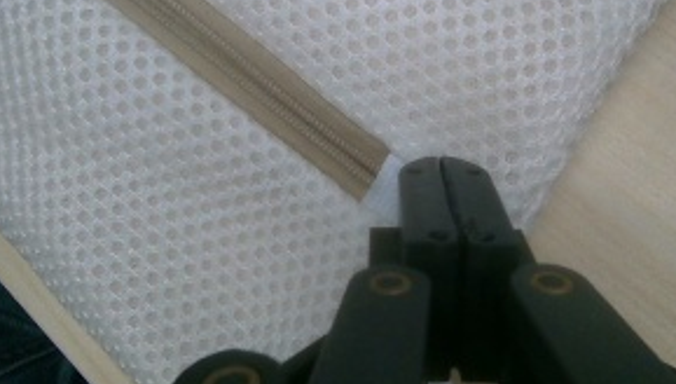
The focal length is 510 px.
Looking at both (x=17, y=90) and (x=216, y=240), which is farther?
(x=17, y=90)

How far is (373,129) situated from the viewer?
0.096 metres

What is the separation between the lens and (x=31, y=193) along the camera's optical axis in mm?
134

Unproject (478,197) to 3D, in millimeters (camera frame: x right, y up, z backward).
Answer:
(22, -1, -79)

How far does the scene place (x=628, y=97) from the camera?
0.337 ft

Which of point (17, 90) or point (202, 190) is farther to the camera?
point (17, 90)

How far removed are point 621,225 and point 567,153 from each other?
0.063ft

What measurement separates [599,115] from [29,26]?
138mm

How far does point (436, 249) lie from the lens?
72mm

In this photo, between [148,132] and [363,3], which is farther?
[148,132]

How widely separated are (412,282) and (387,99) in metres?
0.040

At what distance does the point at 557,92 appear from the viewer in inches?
3.97

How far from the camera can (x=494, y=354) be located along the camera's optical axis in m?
0.072

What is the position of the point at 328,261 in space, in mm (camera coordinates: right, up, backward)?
(-1, -13, -95)

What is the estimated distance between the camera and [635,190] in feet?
0.334

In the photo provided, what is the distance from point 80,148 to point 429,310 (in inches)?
3.77

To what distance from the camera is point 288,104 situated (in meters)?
0.100

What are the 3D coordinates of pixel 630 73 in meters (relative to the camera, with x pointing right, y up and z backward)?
(0.063, 0.026, -0.103)

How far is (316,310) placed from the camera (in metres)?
0.095

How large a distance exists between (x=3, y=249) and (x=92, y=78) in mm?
53
